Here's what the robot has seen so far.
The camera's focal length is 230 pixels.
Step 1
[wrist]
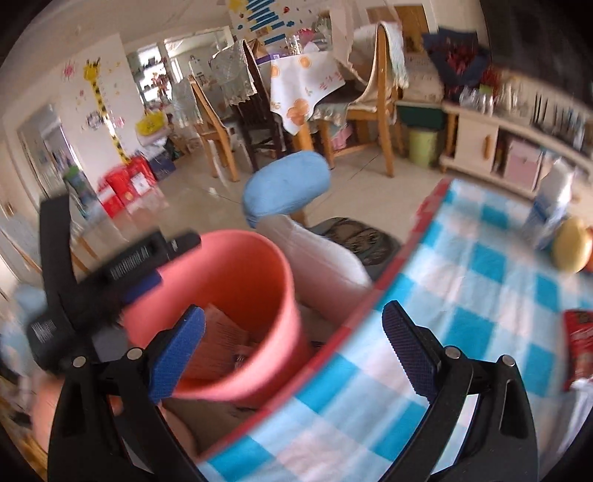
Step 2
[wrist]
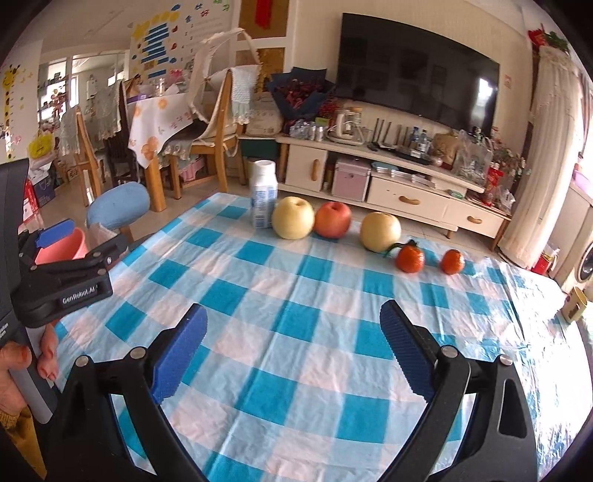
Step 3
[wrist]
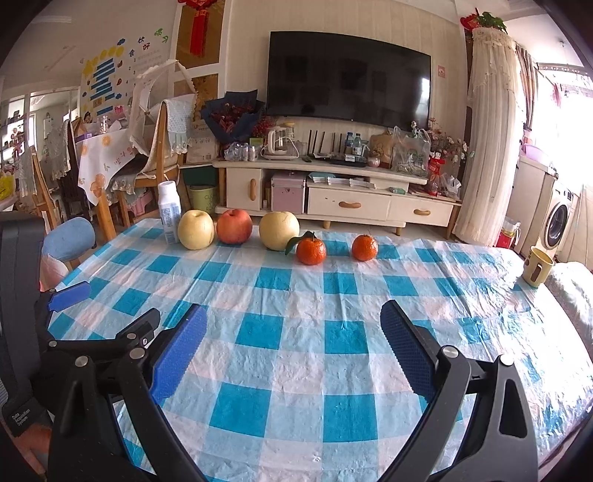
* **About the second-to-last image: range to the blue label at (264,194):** 41.9 cm
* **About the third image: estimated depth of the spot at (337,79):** 128.0 cm
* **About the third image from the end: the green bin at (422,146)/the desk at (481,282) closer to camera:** the desk
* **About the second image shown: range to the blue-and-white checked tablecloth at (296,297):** 32.6 cm
